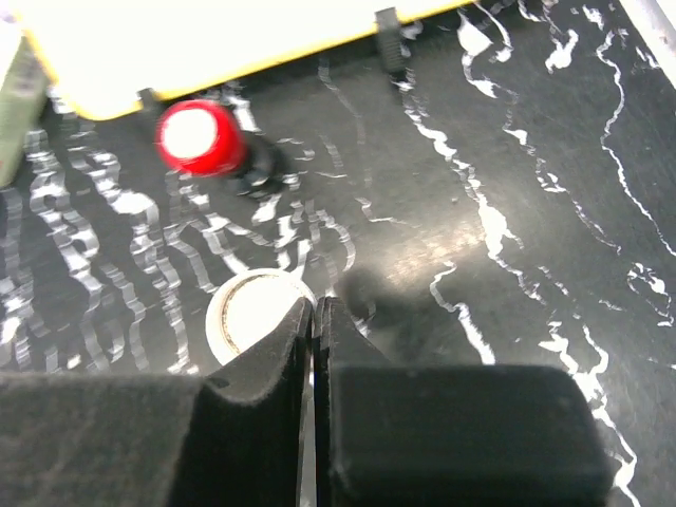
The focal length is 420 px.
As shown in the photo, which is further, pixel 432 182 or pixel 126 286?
pixel 126 286

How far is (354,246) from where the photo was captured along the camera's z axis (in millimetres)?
249

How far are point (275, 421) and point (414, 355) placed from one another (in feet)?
0.613

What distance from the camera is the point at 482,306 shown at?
23.0 cm

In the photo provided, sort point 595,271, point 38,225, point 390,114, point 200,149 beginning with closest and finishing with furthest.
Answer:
point 200,149 → point 595,271 → point 390,114 → point 38,225

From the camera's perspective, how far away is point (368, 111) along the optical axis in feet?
0.823

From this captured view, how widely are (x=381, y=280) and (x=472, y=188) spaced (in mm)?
73

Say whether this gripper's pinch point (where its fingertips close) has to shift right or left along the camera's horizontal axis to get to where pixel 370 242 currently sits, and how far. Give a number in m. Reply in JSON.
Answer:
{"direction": "right", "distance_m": 0.027}

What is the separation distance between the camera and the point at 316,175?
257 mm

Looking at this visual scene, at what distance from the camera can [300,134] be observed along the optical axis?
26.1cm

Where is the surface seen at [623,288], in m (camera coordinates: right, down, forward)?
(0.147, 0.016, 0.213)

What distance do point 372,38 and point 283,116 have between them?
0.072 metres

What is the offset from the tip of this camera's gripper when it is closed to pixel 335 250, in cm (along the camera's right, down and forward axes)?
(0.6, -2.1, 10.3)

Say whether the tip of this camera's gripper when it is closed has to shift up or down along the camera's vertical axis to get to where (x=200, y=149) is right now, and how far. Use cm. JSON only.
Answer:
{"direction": "up", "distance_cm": 6.7}

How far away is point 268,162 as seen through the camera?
0.247m

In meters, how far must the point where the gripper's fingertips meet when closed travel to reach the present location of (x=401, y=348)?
0.107

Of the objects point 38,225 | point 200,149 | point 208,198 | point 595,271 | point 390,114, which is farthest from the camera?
point 38,225

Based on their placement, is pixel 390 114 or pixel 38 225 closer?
pixel 390 114

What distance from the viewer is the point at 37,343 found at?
0.306 m

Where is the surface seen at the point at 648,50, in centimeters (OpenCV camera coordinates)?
(16.2, -10.8, 21.5)

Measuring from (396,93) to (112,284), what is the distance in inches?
9.11

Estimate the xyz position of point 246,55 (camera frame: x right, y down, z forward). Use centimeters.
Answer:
(-5.3, -11.7, 23.9)

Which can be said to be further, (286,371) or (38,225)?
(38,225)

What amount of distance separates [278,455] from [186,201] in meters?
0.243

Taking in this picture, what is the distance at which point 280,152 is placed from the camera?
0.866 ft

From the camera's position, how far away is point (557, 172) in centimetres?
22.3
